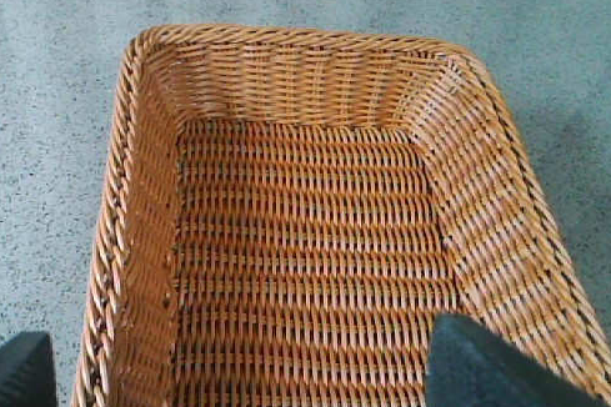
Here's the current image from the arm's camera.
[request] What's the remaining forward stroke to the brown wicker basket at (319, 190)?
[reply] 28.3 cm
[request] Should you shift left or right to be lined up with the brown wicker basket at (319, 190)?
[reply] Right
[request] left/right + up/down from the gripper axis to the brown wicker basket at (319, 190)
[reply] 4.5 cm to the right, then 5.8 cm down
